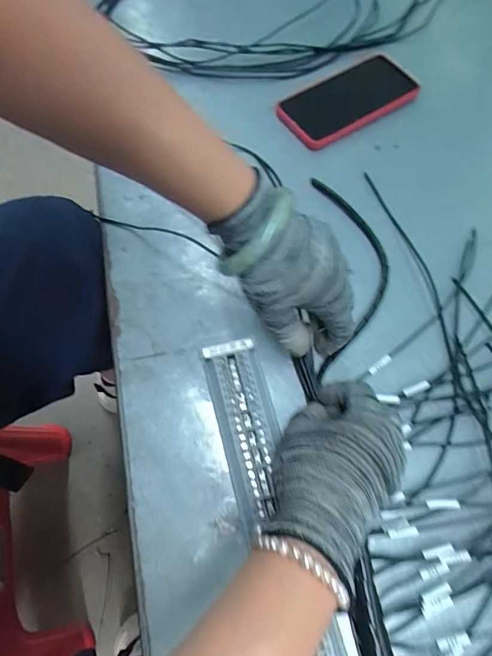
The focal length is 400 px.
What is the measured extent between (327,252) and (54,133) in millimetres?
193

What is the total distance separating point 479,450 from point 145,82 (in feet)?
1.122

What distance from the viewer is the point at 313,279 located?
0.906ft

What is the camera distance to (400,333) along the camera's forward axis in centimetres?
34.8

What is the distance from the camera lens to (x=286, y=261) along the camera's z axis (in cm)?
27.0

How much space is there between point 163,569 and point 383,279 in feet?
1.020

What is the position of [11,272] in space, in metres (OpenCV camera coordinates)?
(-0.204, -0.048, 0.350)

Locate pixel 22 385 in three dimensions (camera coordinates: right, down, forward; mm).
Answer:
(-215, 56, 387)

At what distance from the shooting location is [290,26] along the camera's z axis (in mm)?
536

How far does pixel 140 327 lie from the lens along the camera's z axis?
0.367 metres

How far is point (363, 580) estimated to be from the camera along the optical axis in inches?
10.67

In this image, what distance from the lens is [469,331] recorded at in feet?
1.144

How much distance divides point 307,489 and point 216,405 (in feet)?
0.314

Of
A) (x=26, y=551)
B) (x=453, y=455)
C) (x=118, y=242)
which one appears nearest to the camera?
(x=453, y=455)

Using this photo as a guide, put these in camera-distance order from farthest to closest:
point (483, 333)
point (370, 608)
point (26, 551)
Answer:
1. point (26, 551)
2. point (483, 333)
3. point (370, 608)

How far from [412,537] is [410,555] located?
0.012 metres

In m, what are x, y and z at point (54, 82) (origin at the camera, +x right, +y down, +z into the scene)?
(-0.107, -0.137, 0.224)

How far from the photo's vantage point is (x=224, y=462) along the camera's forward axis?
0.321 meters

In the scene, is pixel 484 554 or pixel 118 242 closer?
pixel 484 554

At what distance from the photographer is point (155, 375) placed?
0.348 m

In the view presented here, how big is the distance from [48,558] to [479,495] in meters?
0.678

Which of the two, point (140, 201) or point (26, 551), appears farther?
point (26, 551)

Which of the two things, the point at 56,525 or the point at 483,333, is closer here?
the point at 483,333
